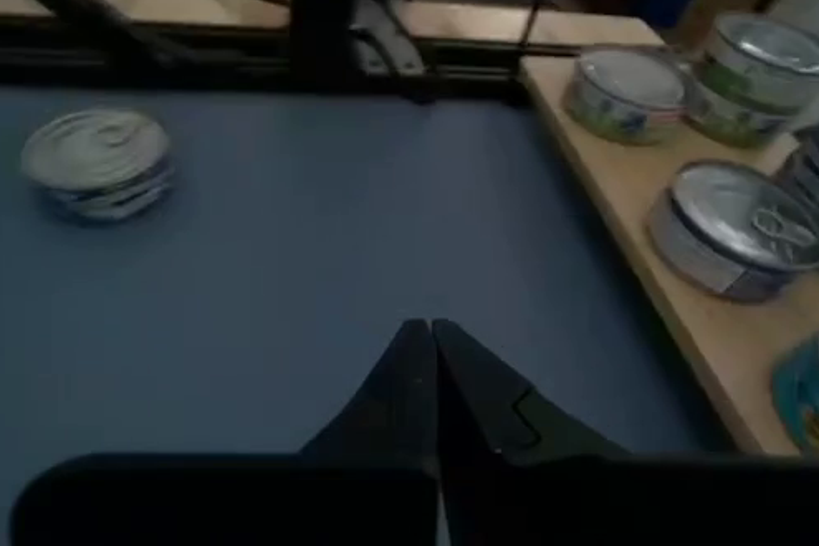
**Hey, how wide's the green-labelled tuna tin @ column 624, row 98 (mm)?**
76 mm

**Depth to the silver tuna tin @ column 738, row 237, please. (in mm)**
279 mm

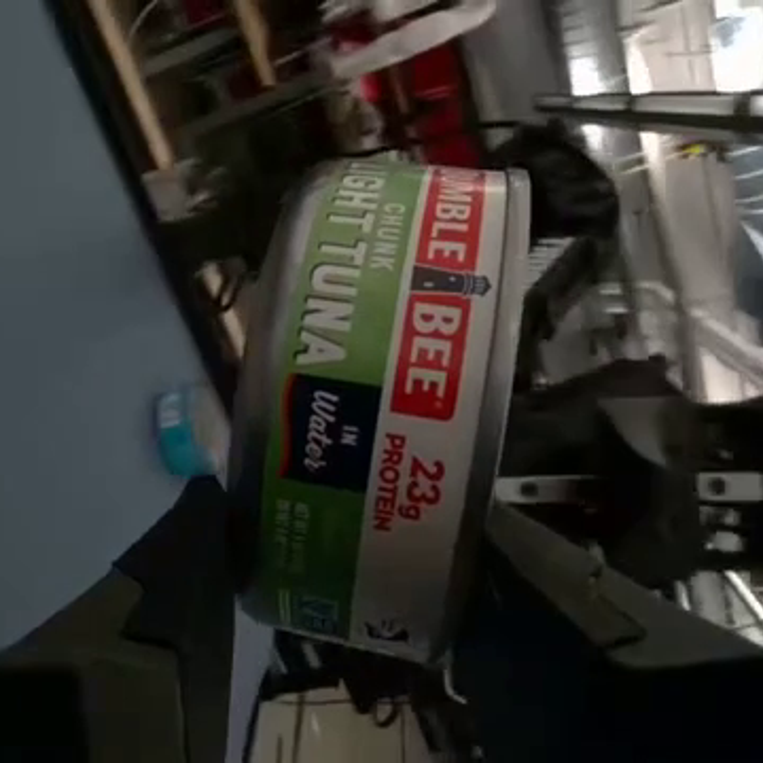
**Depth to the green-labelled tuna tin, please. (in mm)**
85 mm

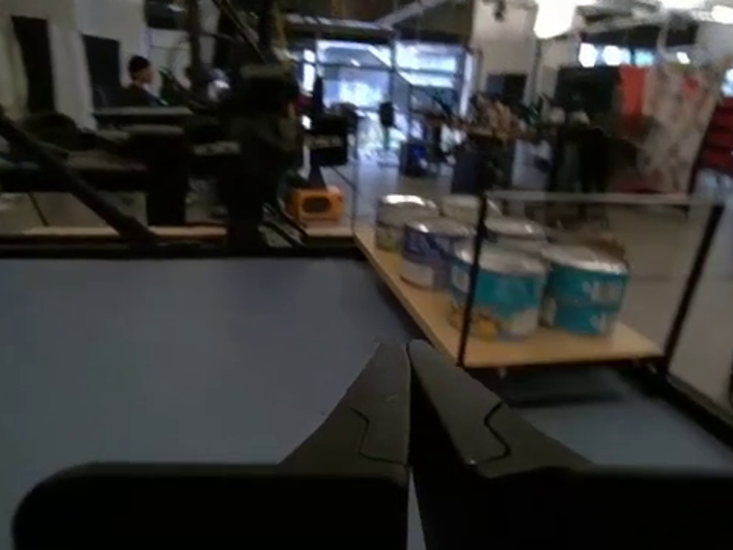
**Depth to the teal-labelled tin @ column 588, row 274, please. (in mm)**
432 mm

